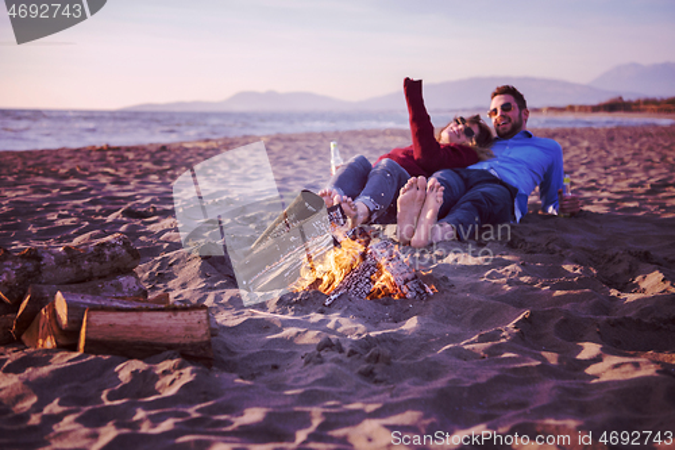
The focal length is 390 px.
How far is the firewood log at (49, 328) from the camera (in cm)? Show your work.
Edge pixels: (21, 336), (79, 335)
Real size ≈ 27.4 cm
Size in pixels = √((79 - 21)² + (336 - 335)²) = 58 px
Depth = focal length · real size / size in pixels = 390 · 27.4 / 58 = 184.2 cm
